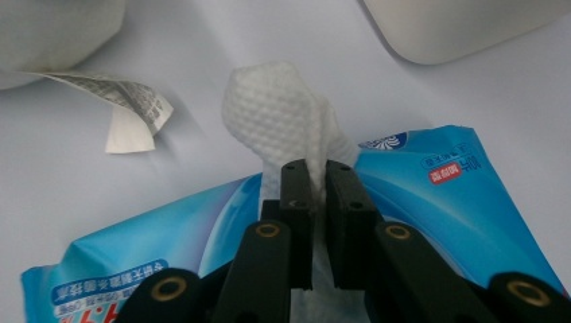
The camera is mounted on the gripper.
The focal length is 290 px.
Please report the distance between the lens and the surface at column 108, row 260. Use a full sentence.
As far as I can tell, the surface at column 108, row 260 is 107 mm from the camera.
Report the depth value at the white wipe at column 283, row 115. Use a full sentence.
As far as I can tell, the white wipe at column 283, row 115 is 107 mm from the camera.
Which is farther away in this picture, the surface at column 449, row 47 or the blue pack at column 465, row 202? Use a full sentence.
For the surface at column 449, row 47 versus the blue pack at column 465, row 202, the deeper object is the surface at column 449, row 47.
Distance to the surface at column 383, row 69 exceeds distance to the loose paper tag at column 128, row 112 by how much? Use a full sentence.
Subtracting the depth of the loose paper tag at column 128, row 112 from that of the surface at column 383, row 69 gives 30 mm.
nearer the camera? the surface at column 337, row 19 or the surface at column 362, row 264
Use a full sentence.
Measured from the camera, the closer of the surface at column 337, row 19 and the surface at column 362, row 264 is the surface at column 362, row 264.
Estimate depth: the surface at column 49, row 143. Use a full sentence.
Looking through the camera, the surface at column 49, row 143 is about 170 mm away.
